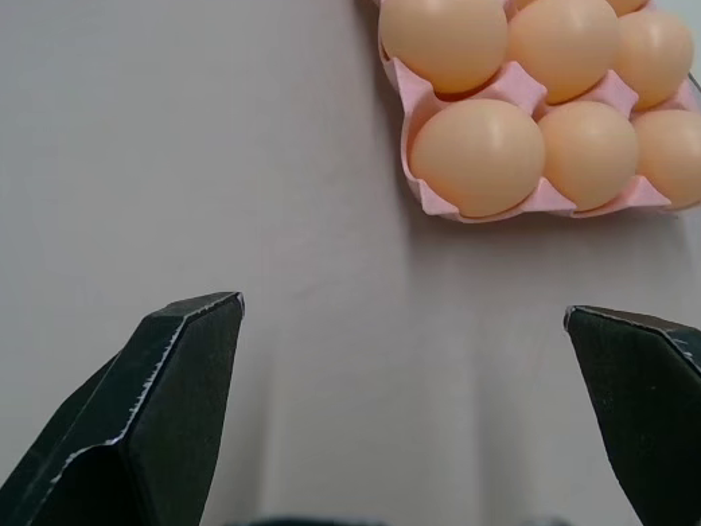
Looking at this photo, what's the depth of the carton @ (411, 163), in centimetres? Number only.

18.3

The spot at (594, 159) is how far from the camera, in centimetres? Number only.

17.9

does the spot at (185, 483) sit further than 12cm away from the lens
(yes/no)

No.

What's the distance from my viewpoint to the spot at (194, 432), in centimetres? Number only.

7.5

So is the spot at (513, 468) further from the camera than 7cm, would you say? (yes/no)

Yes.

How far off is the spot at (459, 289) from whoever took this picture, in centimetres? Number only.

19.0

Compute the depth of the spot at (522, 141) in camera coordinates. (in centimetres) Number only.

16.9

